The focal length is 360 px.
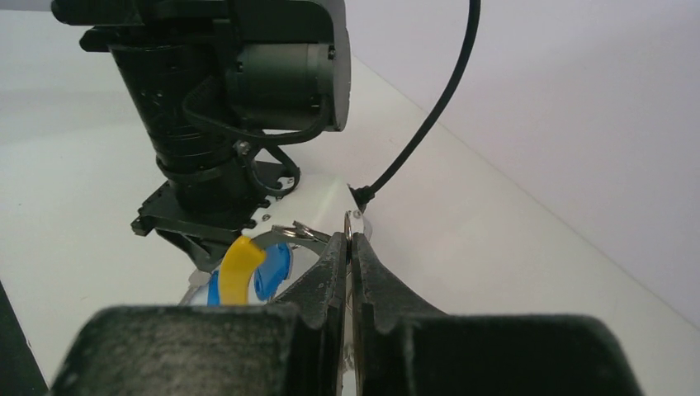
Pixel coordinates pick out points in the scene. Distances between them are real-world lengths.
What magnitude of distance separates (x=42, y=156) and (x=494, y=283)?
537 mm

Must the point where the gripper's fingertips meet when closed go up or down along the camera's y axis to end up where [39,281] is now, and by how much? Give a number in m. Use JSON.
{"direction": "down", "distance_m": 0.050}

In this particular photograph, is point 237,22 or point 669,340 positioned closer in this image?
point 237,22

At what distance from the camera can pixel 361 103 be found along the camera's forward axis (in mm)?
672

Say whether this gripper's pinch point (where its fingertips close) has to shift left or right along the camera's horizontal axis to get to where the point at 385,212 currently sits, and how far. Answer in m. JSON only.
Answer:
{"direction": "right", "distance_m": 0.047}

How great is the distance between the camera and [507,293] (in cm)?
46.1

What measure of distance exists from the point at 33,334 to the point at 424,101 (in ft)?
2.308

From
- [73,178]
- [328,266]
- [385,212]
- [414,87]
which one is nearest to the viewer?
[328,266]

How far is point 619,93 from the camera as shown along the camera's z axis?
53.5 cm

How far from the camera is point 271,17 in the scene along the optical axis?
0.499ft

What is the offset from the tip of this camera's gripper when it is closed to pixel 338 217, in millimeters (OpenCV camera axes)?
(-6, -6, 56)

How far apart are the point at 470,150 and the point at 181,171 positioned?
0.600 meters

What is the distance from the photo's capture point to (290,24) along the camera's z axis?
0.502ft

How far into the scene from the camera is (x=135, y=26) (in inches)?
6.35

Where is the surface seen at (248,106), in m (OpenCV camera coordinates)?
(-0.051, -0.045, 0.171)

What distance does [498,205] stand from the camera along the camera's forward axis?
0.596m

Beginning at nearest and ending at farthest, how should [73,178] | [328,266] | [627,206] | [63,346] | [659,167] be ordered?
[328,266], [63,346], [73,178], [659,167], [627,206]

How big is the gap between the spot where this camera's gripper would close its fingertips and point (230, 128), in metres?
0.087

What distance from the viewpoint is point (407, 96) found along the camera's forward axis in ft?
2.506

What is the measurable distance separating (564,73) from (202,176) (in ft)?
1.963

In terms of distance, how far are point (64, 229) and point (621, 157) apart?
73.5cm

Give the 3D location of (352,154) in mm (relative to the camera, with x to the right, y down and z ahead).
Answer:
(0, -67, 551)

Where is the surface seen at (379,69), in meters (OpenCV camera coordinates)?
(0.060, -0.293, 0.808)

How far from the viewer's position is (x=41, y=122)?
38.6 centimetres

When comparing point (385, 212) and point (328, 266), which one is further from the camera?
point (385, 212)

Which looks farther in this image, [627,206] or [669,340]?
[627,206]

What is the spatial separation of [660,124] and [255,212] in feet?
1.973
